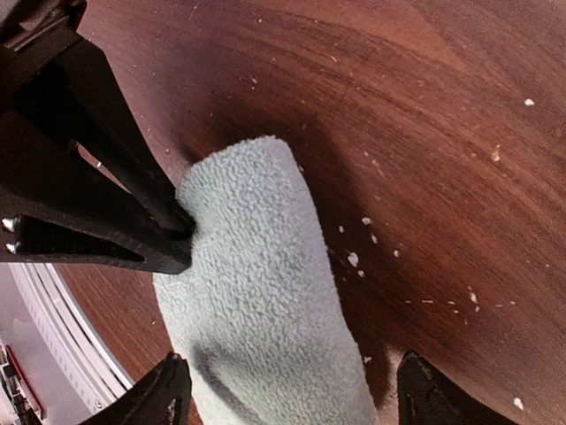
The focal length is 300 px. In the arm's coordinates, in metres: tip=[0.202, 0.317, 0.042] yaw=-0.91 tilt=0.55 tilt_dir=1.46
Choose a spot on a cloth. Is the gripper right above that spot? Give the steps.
Cloth: pixel (254, 319)
Where the gripper would land: (292, 371)
Error right in the picture ≈ -0.007 m
Error up in the picture ≈ 0.023 m
Picture right, in the arm's axes = (cos(yaw), sin(yaw)) = (cos(-0.91), sin(-0.91)) = (0.614, -0.790)
Picture up, in the arm's axes = (-sin(yaw), cos(yaw)) = (0.790, 0.614)
Move = error right × picture right + error up × picture up = -0.007 × (0.614, -0.790) + 0.023 × (0.790, 0.614) = (0.014, 0.020) m
Goal = tip + move = (0.202, 0.317) + (0.014, 0.020) = (0.216, 0.337) m
Distance to move = √(0.014² + 0.020²) = 0.024 m
Lined up (within 0.02 m)? 0.024 ≥ 0.02, so no
